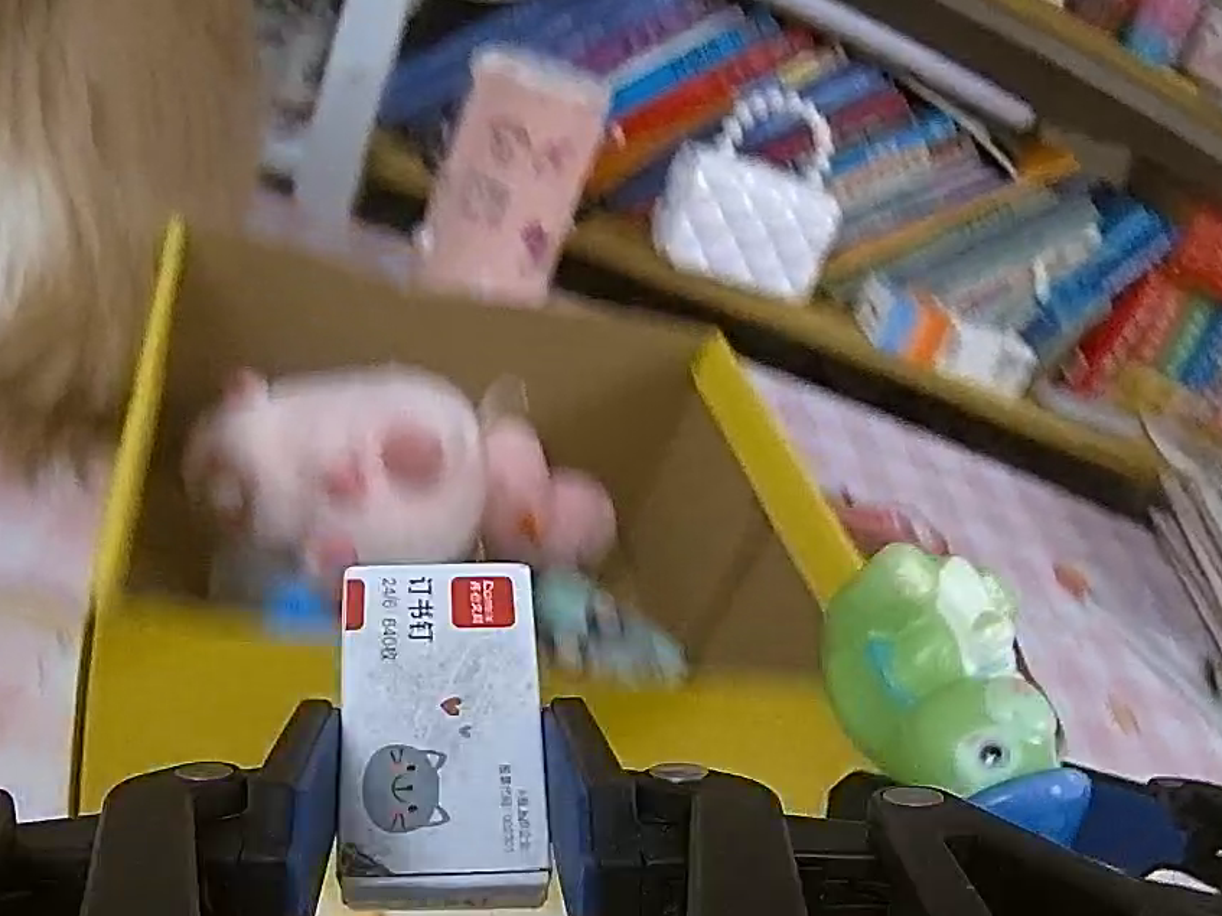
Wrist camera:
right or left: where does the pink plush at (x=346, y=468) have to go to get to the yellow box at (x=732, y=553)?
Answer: right
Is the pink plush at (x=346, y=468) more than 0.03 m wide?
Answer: yes
